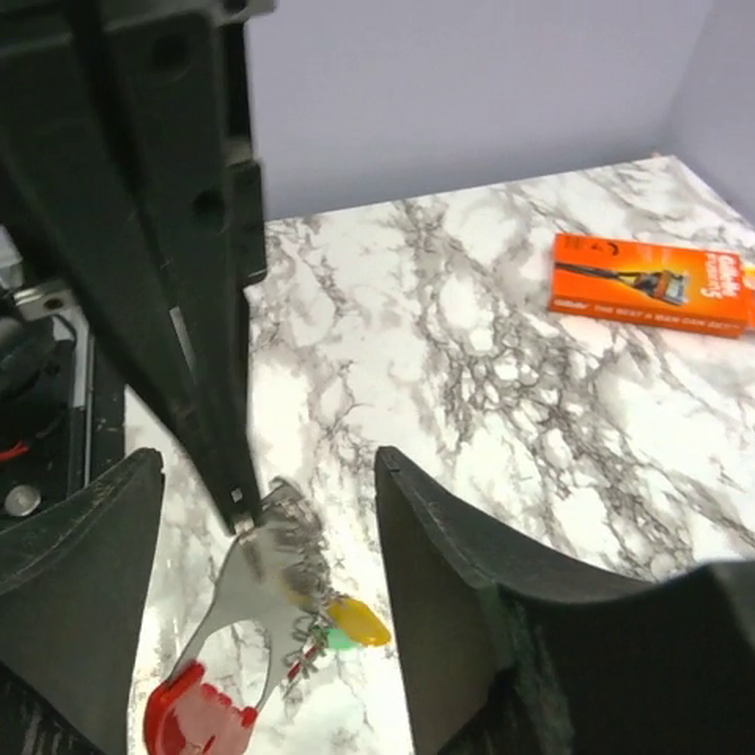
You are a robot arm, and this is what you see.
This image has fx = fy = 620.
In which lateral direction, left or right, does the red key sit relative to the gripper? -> left
